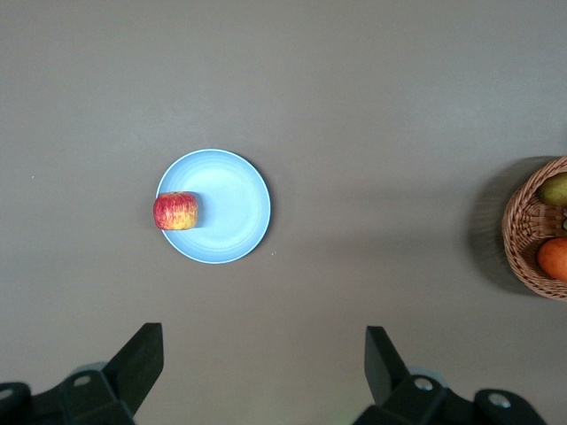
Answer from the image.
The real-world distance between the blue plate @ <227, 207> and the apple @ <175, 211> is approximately 9.6 cm.
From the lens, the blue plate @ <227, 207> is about 61.1 cm away.
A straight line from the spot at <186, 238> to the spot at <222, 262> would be 8.0 cm long.
